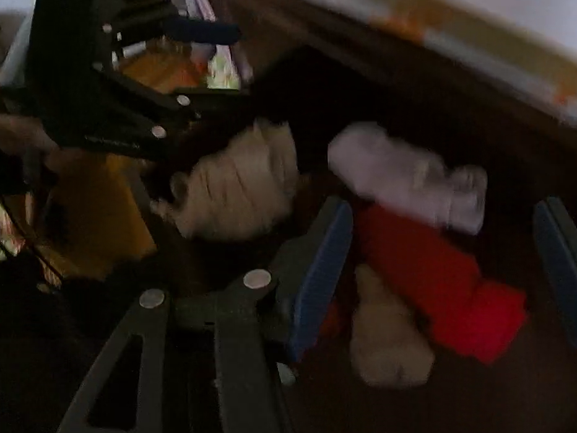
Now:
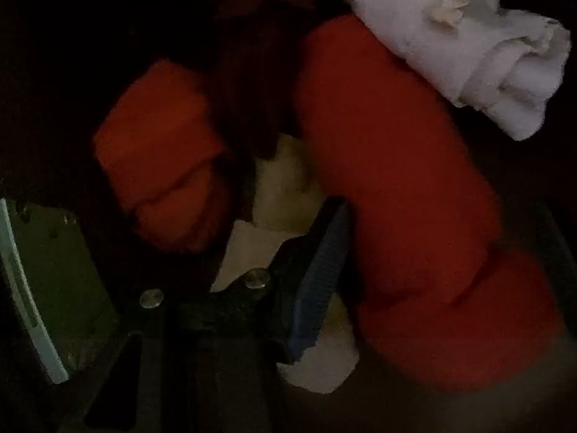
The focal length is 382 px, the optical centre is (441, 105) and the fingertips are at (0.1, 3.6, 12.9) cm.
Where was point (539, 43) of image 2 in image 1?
[466, 184]
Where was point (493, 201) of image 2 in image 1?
[473, 263]
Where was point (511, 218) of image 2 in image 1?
[488, 270]
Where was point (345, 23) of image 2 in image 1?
[374, 206]
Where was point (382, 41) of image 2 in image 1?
[394, 213]
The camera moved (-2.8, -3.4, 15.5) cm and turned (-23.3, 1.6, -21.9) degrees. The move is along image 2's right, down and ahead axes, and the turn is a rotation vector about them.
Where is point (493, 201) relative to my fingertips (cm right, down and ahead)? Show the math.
Same point in image 1: (473, 263)
Lens distortion: too large to triangulate
Depth ~ 12.9 cm
Right of the camera = (x - centre x) * depth / focal length = (493 - 441) * 12.9 / 382 = 1.8 cm
Down from the camera = (y - centre y) * depth / focal length = (201 - 105) * 12.9 / 382 = 3.2 cm
Offset = (right, down, depth) - fingertips = (1.8, 3.2, 12.9) - (0.1, 3.6, 12.9) = (1.7, -0.4, 0.0) cm
Would the fingertips close on that exact spot? yes
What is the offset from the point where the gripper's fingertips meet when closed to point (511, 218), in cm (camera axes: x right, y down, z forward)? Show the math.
Same point in image 1: (488, 270)
Lens distortion: too large to triangulate
Depth ~ 15.3 cm
Right of the camera ~ 2.9 cm
Down from the camera ~ 4.7 cm
Offset = (right, down, depth) - fingertips = (2.9, 4.7, 15.3) - (0.1, 3.6, 12.9) = (2.8, 1.1, 2.4) cm
Would the fingertips close on that exact spot? no
